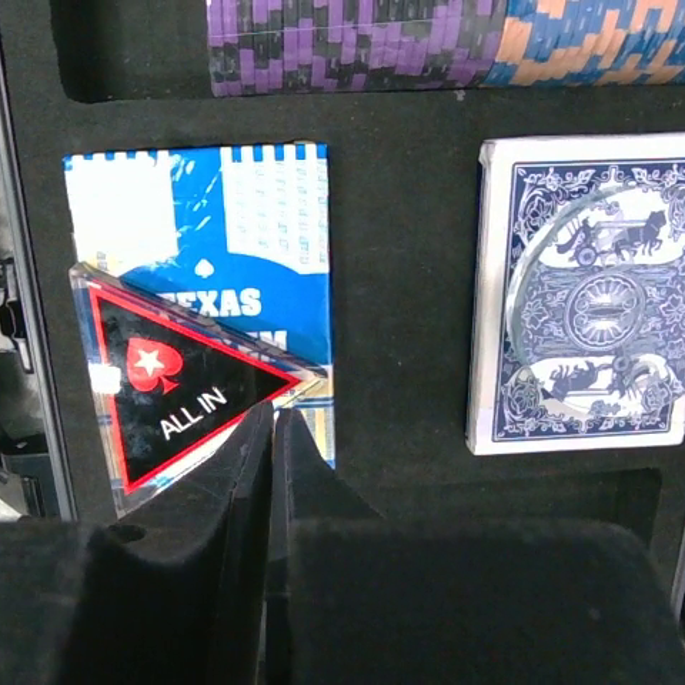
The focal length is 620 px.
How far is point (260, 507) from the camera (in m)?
0.09
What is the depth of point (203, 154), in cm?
15.1
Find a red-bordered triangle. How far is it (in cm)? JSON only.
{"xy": [167, 393], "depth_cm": 16.2}
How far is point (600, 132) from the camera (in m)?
0.16
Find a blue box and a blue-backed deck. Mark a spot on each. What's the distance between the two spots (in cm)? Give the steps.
Blue box: at (246, 229), depth ~ 15.7 cm
Blue-backed deck: at (595, 157), depth ~ 15.8 cm
Offset in the image plane ~ 9.2 cm
Depth offset = 15.8 - 15.7 = 0.1 cm
Total distance = sqrt(offset in the image plane**2 + depth offset**2) = sqrt(9.2**2 + 0.1**2) = 9.2 cm
